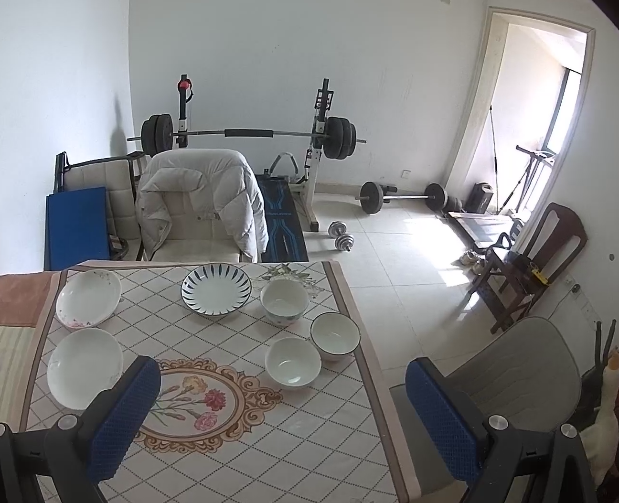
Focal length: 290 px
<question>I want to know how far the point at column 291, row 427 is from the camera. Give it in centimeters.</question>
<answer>50.0 cm</answer>
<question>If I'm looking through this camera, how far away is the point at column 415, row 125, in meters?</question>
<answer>2.464 m</answer>
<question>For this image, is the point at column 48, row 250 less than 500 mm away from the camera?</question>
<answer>no</answer>
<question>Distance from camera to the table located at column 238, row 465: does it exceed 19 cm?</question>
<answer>yes</answer>
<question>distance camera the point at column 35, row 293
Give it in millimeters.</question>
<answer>590 mm</answer>
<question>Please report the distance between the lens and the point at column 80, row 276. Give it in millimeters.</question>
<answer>655 mm</answer>
